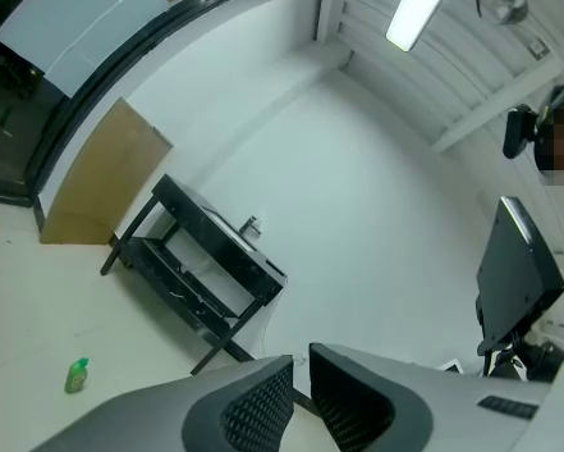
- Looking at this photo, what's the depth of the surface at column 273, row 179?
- Roughly 1.581 m from the viewpoint.
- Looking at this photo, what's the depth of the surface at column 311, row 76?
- Roughly 1.537 m from the viewpoint.
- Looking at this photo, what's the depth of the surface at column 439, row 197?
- Roughly 1.479 m from the viewpoint.
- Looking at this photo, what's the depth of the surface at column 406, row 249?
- Roughly 1.438 m from the viewpoint.
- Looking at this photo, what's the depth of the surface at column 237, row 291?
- Roughly 1.477 m from the viewpoint.
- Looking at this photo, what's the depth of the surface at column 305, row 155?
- Roughly 1.592 m from the viewpoint.
